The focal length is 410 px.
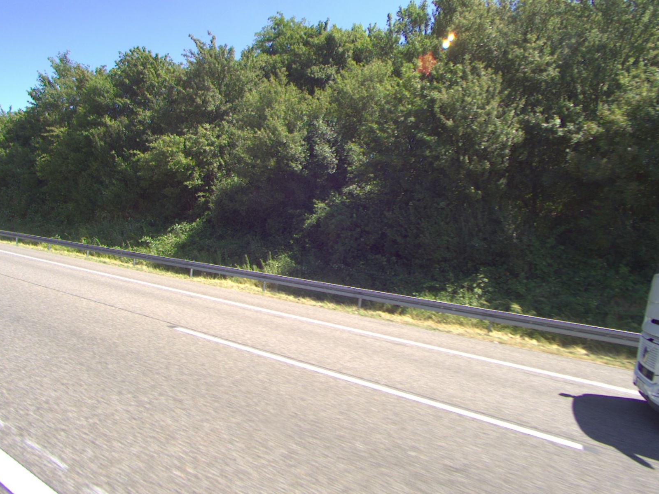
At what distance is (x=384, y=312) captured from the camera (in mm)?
14869

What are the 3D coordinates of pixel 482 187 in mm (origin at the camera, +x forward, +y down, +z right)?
(16741, -2269, 6119)

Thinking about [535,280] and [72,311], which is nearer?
[72,311]

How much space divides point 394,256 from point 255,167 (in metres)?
7.62

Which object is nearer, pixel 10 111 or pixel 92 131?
pixel 92 131

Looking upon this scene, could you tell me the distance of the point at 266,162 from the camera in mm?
19426

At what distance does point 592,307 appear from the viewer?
13377 mm

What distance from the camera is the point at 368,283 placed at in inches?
661

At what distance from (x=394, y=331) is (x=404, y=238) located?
750 centimetres

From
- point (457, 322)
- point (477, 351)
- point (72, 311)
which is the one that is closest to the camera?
point (72, 311)

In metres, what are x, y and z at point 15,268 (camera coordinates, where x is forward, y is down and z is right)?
(12.72, 0.66, -10.27)

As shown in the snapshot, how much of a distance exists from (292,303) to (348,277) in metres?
4.31

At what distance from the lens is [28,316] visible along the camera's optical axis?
248 inches

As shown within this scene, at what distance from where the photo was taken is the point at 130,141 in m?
28.1

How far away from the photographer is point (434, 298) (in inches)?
584

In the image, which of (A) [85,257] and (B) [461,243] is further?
(A) [85,257]

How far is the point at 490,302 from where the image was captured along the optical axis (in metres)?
14.9

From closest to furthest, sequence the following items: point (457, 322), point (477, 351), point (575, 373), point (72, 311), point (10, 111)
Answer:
point (72, 311) → point (575, 373) → point (477, 351) → point (457, 322) → point (10, 111)

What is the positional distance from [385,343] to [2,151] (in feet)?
132

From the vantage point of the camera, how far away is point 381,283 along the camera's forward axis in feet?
54.4

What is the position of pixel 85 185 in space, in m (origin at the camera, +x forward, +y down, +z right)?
(28.66, -4.27, -17.70)

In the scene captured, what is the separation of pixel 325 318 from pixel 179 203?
18.2 meters

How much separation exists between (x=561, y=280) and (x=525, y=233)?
2111 millimetres
